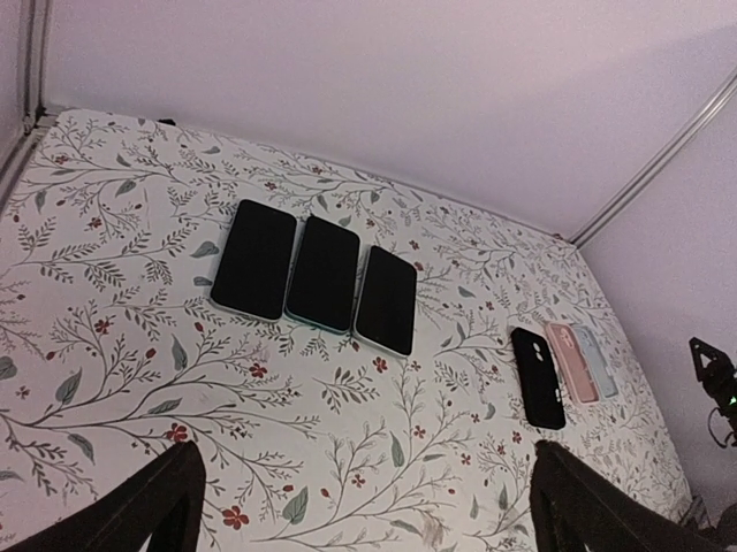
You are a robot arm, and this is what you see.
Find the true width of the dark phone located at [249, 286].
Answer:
Approx. 6.8 cm
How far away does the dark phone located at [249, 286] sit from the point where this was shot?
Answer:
Approx. 36.0 cm
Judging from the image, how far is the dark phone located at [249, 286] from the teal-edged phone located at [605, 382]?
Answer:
Approx. 60.8 cm
